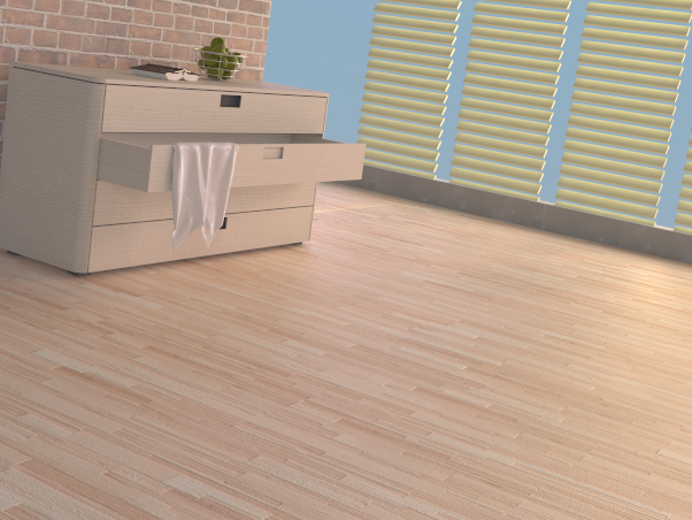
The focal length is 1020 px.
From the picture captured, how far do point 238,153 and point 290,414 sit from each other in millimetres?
1248

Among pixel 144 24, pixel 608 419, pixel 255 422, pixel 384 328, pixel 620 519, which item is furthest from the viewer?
pixel 144 24

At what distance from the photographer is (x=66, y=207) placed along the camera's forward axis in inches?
125

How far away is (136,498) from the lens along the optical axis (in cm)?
182

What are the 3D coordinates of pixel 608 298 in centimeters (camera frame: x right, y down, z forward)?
(100, 15, 385)

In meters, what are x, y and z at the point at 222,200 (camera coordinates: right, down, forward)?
(-0.39, -0.19, 3.28)

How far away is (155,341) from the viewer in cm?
268

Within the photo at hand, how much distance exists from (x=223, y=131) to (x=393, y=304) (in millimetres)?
844

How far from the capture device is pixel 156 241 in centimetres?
340

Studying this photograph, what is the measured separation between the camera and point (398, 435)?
224 cm

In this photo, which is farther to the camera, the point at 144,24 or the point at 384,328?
the point at 144,24

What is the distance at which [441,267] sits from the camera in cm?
402

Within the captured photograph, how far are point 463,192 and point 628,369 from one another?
2666 mm

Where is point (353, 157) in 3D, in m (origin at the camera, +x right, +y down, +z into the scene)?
(0.03, -0.39, 3.85)

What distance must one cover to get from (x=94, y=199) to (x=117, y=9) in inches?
33.4

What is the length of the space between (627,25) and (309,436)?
3471 mm

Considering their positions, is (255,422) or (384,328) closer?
(255,422)

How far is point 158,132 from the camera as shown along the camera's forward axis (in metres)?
3.30

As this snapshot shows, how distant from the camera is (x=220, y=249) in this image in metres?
3.67

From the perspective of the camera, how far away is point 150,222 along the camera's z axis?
3353 millimetres

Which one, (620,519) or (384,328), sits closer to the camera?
(620,519)

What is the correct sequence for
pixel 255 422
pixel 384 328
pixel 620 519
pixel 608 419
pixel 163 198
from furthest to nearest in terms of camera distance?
pixel 163 198, pixel 384 328, pixel 608 419, pixel 255 422, pixel 620 519

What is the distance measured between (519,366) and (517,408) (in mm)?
358
